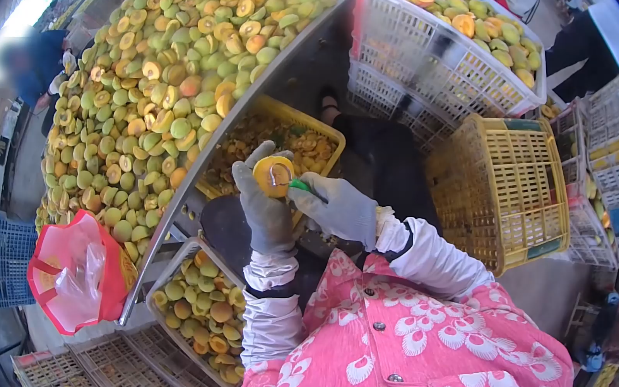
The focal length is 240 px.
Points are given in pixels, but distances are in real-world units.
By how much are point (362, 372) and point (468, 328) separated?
0.13m

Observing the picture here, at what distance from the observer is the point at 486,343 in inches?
5.96

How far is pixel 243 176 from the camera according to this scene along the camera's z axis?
11.25 inches

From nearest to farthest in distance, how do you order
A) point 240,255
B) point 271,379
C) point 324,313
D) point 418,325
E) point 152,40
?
1. point 418,325
2. point 271,379
3. point 324,313
4. point 240,255
5. point 152,40

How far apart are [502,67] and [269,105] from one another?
2.151 ft

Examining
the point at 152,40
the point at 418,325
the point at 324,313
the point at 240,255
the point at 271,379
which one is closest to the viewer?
the point at 418,325

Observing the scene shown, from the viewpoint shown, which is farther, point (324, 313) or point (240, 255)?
point (240, 255)

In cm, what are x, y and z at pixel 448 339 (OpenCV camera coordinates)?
(14.3, 14.9, 17.9)

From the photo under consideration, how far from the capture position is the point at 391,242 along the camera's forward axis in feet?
0.94

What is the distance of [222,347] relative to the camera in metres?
0.59

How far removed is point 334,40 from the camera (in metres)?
0.98

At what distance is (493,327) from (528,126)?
1.641 ft

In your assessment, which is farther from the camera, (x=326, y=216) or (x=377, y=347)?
(x=326, y=216)

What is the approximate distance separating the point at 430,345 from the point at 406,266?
0.408 feet

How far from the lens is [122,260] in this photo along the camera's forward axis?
394 millimetres

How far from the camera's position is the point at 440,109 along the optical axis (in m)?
0.60

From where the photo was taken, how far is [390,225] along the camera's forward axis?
11.33 inches

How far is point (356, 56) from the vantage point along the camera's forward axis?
0.63 m

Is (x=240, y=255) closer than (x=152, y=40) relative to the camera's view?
Yes

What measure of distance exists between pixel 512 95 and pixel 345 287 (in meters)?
0.55

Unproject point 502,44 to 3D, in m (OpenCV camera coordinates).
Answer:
(0.450, -0.351, 0.330)

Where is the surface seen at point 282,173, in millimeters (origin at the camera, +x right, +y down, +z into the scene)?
(-36, -28, 325)

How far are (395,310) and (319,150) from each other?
509 millimetres
